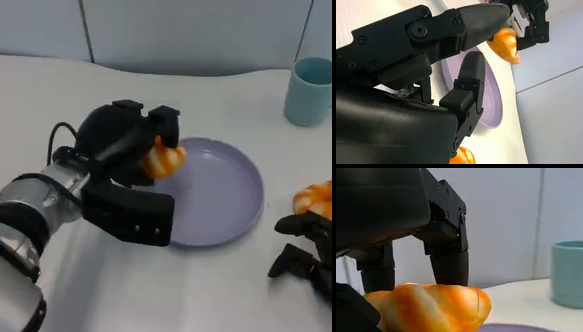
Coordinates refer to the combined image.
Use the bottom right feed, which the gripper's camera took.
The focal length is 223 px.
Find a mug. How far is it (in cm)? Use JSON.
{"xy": [579, 274], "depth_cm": 32.2}
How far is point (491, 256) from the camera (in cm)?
46.0
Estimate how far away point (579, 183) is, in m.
0.41
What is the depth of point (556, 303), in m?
0.36
